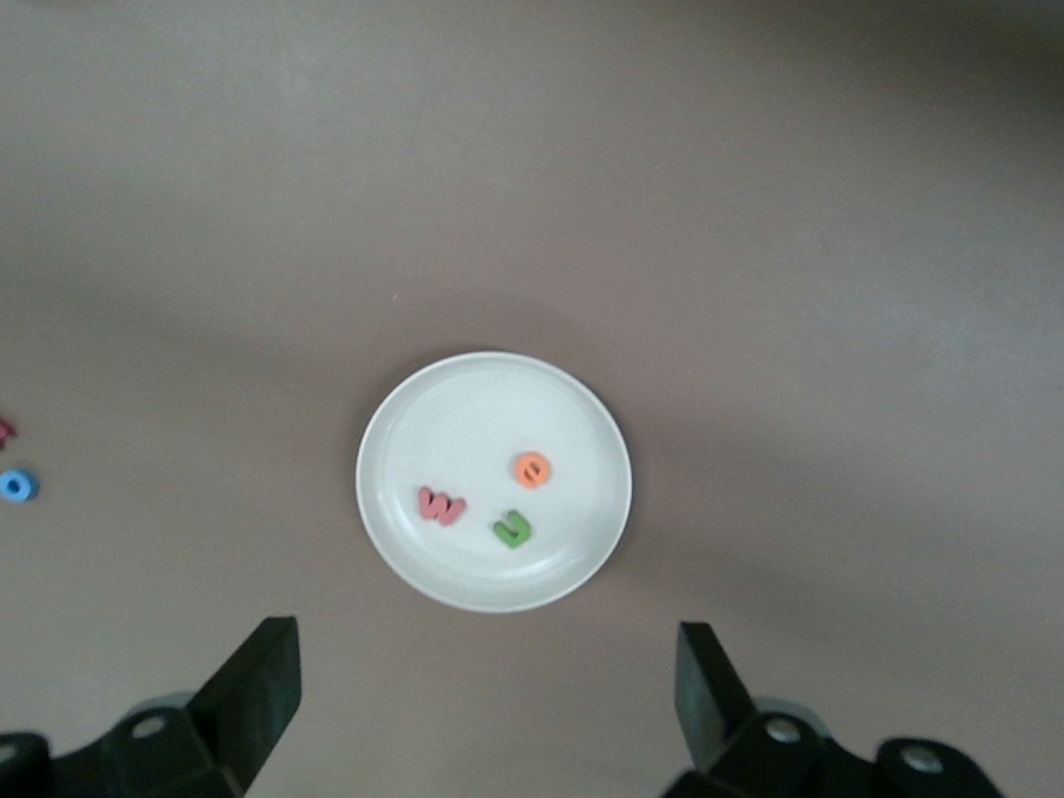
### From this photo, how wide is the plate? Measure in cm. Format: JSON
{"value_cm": 19.9}

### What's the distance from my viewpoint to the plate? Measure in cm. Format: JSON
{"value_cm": 47.6}

